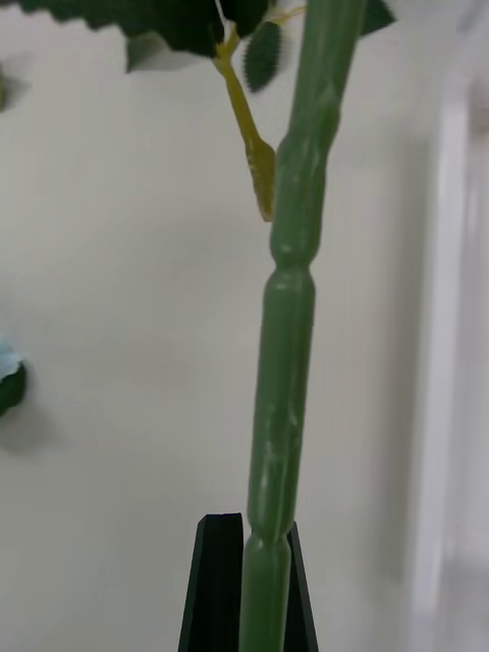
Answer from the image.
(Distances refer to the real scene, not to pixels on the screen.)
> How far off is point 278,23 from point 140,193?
159 mm
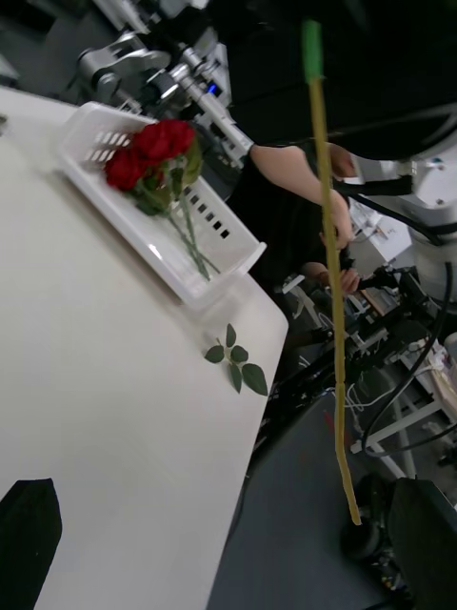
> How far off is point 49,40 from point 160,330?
3952 mm
